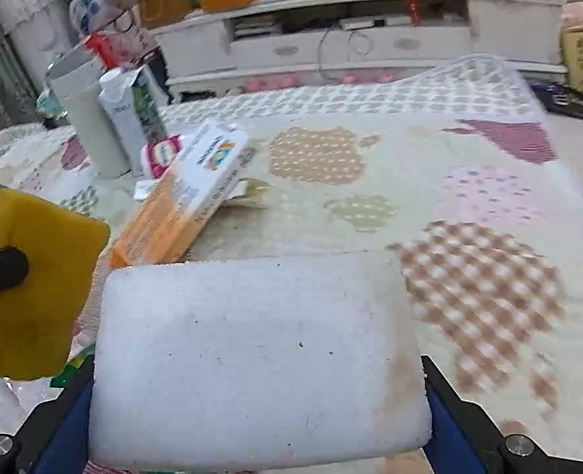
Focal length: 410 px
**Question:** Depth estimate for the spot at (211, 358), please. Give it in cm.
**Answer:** Close to 9.4 cm.

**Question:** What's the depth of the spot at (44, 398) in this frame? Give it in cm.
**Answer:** Estimated at 22.7 cm.

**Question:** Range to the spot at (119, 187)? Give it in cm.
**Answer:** The spot at (119, 187) sits about 43.8 cm away.

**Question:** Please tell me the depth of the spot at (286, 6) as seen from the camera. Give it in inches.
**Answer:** That's 60.4 in.

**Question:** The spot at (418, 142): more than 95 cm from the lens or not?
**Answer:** no

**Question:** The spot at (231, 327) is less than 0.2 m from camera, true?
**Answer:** yes

